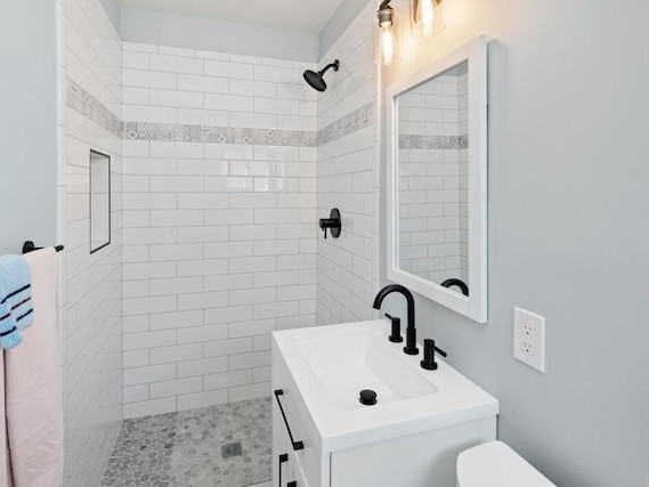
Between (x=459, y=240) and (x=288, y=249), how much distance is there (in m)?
1.61

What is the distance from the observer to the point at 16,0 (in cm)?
104

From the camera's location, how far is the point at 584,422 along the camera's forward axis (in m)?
0.82

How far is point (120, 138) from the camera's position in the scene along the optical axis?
87.6 inches

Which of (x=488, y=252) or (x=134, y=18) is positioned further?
(x=134, y=18)

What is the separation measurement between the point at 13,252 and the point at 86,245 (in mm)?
618

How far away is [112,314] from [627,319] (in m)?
2.31

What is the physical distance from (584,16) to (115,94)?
2.24 metres

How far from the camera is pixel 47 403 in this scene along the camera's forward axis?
0.93 metres

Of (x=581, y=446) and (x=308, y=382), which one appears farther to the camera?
(x=308, y=382)

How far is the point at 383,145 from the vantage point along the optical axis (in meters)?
1.73

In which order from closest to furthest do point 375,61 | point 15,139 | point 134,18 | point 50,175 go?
point 15,139 < point 50,175 < point 375,61 < point 134,18

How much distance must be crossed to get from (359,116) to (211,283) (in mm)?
1460

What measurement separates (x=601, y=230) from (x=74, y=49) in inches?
75.3

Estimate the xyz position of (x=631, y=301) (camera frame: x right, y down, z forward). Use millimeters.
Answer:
(594, 113, 721)

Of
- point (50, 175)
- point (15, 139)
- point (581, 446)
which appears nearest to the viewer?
point (581, 446)

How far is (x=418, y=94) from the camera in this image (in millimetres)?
1423

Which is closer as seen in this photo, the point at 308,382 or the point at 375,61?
the point at 308,382

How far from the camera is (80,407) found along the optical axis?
1580 millimetres

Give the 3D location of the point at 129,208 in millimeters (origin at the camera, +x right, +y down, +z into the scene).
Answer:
(-1237, -224, 2303)

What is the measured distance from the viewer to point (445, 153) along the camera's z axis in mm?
1286

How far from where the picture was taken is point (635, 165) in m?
0.71

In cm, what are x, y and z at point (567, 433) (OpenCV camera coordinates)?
(57, 44, 86)
